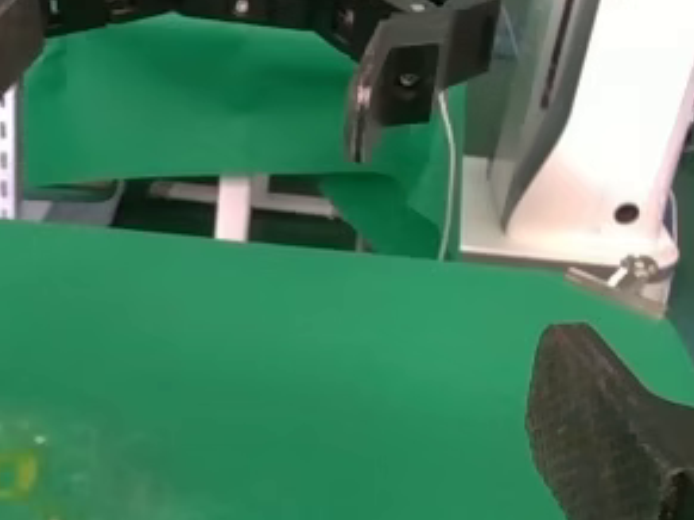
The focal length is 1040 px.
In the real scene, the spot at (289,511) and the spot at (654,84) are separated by 1.538 m, point to point.
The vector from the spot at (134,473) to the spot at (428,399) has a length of 0.207 m.
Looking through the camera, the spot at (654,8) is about 1.895 m away.
